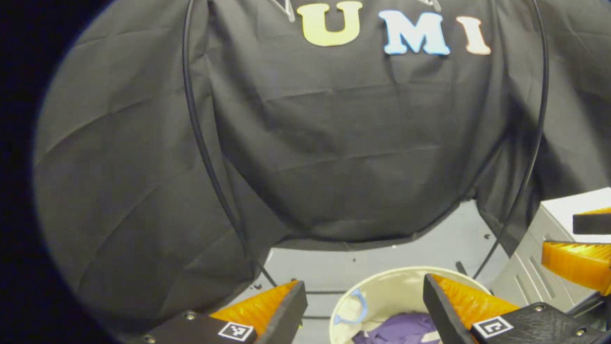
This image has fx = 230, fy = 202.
Depth to the spot at pixel (466, 69), please. Reply in plain English.
Answer:
It's roughly 688mm from the lens.
The spot at pixel (466, 69) and the spot at pixel (172, 185): distance? Reply in plain English.
Answer:
My estimate is 1435mm.
Is the spot at pixel (397, 55) or is the spot at pixel (191, 136) the farther one from the camera? Reply in plain English.
Answer:
The spot at pixel (191, 136) lies farther out.
please estimate depth for the spot at pixel (234, 73)
Reply in plain English.
Answer:
918mm, roughly.
